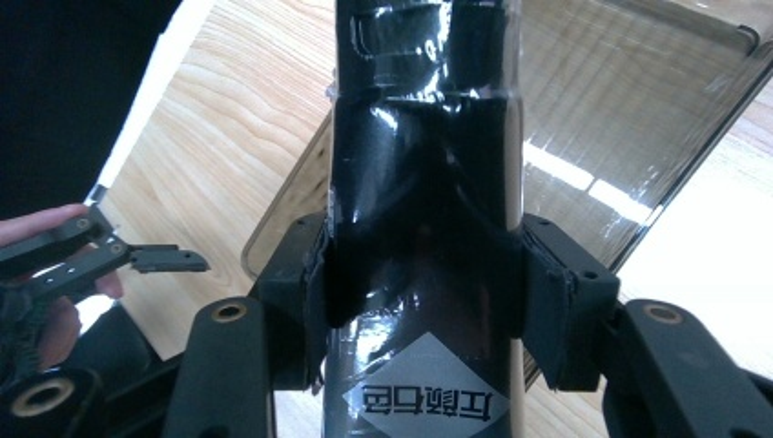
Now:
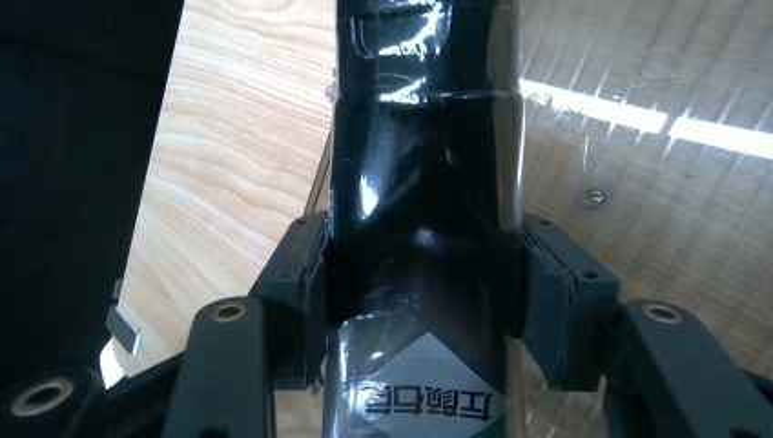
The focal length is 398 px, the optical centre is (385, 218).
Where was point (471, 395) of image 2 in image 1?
moved
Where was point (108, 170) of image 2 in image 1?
[74, 98]
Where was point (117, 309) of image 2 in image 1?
[99, 206]
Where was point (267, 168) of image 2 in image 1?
[275, 110]
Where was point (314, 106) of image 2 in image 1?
[324, 71]
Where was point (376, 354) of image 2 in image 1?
moved
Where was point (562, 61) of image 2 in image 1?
hidden
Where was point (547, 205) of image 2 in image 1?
hidden
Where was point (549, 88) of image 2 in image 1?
hidden
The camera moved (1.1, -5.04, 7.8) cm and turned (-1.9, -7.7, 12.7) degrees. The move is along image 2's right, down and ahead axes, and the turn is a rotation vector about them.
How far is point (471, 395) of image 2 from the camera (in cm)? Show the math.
Match in image 1: it moved, so can't triangulate
Estimated depth ~ 7.9 cm
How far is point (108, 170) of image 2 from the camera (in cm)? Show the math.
Match in image 1: (74, 98)
Lens distortion: small
Corrected for the turn = (74, 98) rotated by (1.9, 7.7, -12.7) degrees = (132, 155)
Shift in x = 132 - 108 = 24 px
Pixels from centre = 132 - 385 = -253 px
Depth = (focal length * move right - pixels from centre * move ahead) / shift = (398 * 1.1 - (-253) * 7.8) / 24 = (437.8 - (-1973.4)) / 24 = 2411.2 / 24 = 100.5 cm
